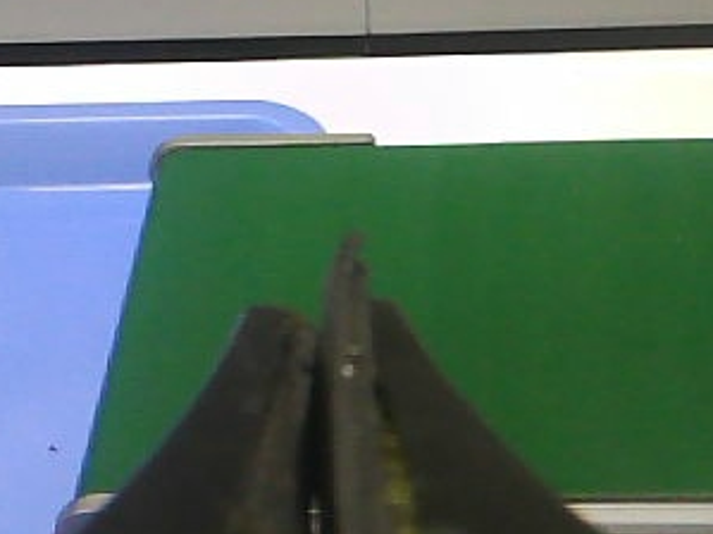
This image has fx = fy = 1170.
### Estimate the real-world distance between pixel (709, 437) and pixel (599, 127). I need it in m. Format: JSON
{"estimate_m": 0.241}

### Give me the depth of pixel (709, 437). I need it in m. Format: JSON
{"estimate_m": 0.315}

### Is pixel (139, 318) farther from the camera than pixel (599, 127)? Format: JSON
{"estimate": false}

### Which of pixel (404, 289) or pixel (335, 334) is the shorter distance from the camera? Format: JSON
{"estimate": "pixel (335, 334)"}

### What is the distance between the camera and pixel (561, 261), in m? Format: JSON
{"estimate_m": 0.367}

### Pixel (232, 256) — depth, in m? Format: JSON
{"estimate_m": 0.371}

